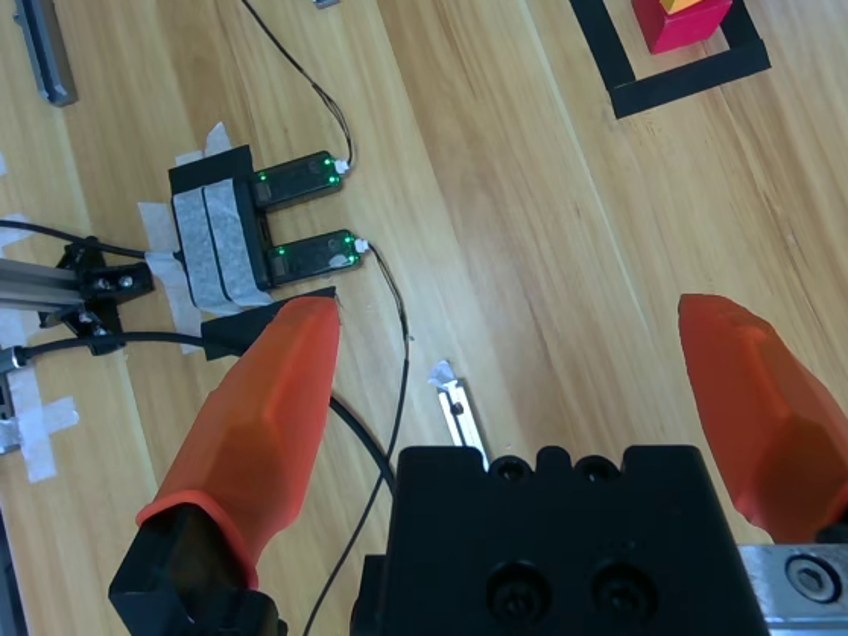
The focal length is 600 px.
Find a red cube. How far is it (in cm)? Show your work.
Position in the image: (690, 26)
Opposite edges: (634, 9), (716, 28)
Span in the image = sqrt((716 - 634)**2 + (28 - 9)**2) = 84 px
Real span ~ 5.0 cm
Distance from the camera = focal length * real span / span in the image = 600 * 5.0 / 84 = 35.7 cm
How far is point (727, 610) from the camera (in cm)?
6.3
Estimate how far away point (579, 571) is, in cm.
6.7
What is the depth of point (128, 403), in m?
0.370
